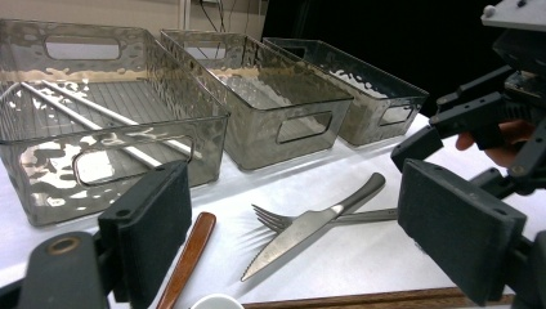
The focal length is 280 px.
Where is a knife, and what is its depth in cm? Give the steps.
Position in the image: (313, 219)
Endpoints: (303, 214), (314, 232)
Size in pixels = √((314 - 303)² + (232 - 214)²) = 21 px
Physical size ≈ 1.8 cm
Distance from the camera = focal length × physical size / size in pixels = 280 × 1.8 / 21 = 24.0 cm
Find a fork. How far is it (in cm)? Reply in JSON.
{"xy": [276, 222], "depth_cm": 25.1}
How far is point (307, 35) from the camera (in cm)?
106.3
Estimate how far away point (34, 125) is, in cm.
28.7
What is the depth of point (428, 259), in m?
0.26
